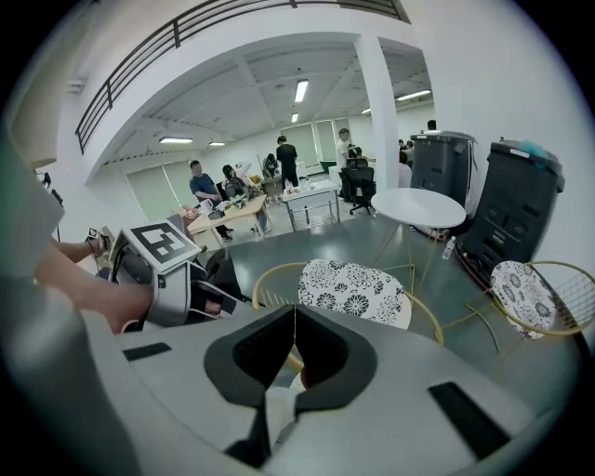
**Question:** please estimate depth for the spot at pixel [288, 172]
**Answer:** 304 centimeters

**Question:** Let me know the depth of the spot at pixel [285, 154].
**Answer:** 284 centimeters

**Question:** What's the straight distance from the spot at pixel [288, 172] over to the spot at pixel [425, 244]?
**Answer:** 284 centimeters

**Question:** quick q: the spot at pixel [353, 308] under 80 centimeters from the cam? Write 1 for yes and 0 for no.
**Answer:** 1

